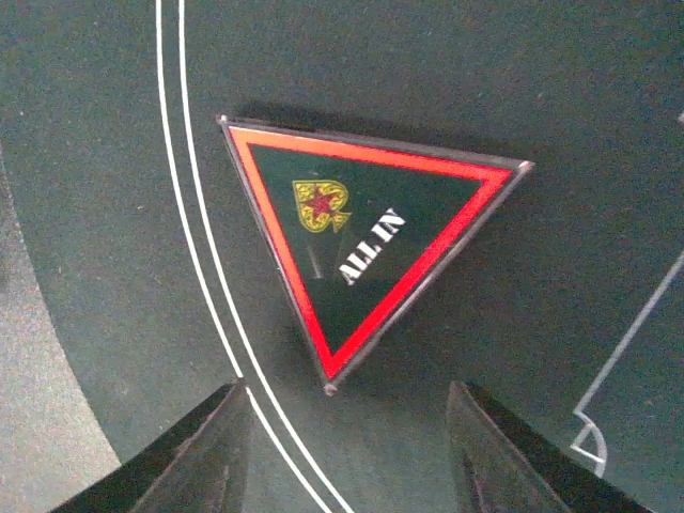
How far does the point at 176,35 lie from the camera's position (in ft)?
0.322

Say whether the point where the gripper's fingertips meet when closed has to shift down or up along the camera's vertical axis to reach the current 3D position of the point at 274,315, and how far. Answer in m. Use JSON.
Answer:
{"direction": "up", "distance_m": 0.018}

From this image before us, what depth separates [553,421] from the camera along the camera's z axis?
0.105 metres

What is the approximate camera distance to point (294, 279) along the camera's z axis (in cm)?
10.2

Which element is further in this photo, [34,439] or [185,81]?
[34,439]

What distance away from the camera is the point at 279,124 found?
9.8 cm

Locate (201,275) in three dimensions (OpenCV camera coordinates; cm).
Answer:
(-3.5, 0.4, 10.7)

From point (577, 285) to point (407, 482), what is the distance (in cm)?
6.7

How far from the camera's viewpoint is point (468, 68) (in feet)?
0.307

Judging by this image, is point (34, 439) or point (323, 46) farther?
point (34, 439)

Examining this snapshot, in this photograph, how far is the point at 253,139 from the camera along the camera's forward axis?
0.315 feet

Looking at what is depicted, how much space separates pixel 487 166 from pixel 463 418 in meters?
0.054

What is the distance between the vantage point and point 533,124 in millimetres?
94

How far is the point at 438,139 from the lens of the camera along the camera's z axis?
9.7 centimetres

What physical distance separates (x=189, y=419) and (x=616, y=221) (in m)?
0.099

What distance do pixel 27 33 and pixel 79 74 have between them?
0.052 ft

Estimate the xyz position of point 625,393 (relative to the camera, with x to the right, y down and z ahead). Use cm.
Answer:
(7.1, 3.3, 10.2)

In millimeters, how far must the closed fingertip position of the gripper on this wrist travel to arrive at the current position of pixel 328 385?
14

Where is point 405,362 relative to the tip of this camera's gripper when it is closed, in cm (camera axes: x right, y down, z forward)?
(1.4, -0.7, 1.0)

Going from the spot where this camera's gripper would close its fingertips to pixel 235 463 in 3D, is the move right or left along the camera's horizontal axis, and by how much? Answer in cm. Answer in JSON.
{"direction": "left", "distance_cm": 1.8}

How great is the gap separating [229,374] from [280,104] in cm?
7.0

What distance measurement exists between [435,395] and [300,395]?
0.042m

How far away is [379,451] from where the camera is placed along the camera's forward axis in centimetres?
11.0

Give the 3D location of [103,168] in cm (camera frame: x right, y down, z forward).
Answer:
(-5.9, -2.3, 10.5)
